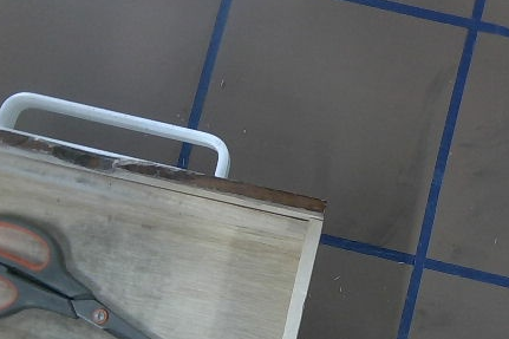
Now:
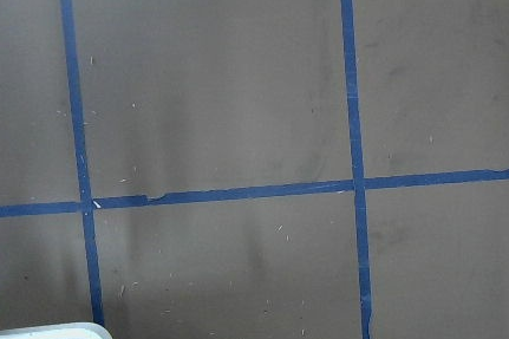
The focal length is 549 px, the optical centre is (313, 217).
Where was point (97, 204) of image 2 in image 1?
hidden
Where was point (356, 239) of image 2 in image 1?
[402, 310]
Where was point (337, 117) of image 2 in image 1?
[418, 196]
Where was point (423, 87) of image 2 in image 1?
[501, 195]
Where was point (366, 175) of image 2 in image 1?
[428, 255]
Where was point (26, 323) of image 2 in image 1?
hidden
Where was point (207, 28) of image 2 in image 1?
[329, 88]
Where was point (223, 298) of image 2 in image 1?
hidden
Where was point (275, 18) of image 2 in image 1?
[390, 97]
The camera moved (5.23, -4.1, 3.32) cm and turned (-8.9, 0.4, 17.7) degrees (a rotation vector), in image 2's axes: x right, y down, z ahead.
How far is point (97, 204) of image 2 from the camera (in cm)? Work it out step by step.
Match in image 1: hidden, so can't triangulate
Depth ≈ 48.9 cm
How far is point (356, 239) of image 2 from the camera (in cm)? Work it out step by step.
Match in image 1: (402, 310)
Lens distortion: small
Without the rotation = (402, 310) rotated by (8.9, -0.4, -17.7) degrees = (408, 195)
Disparity in x = 408 - 356 = 52 px
Pixels from centre = 408 - 313 = 95 px
Depth = (focal length * move right - pixels from centre * move ahead) / disparity = (549 * 5.23 - 95 * 3.32) / 52 = (2871.27 - 315.4) / 52 = 2555.87 / 52 = 49.2 cm
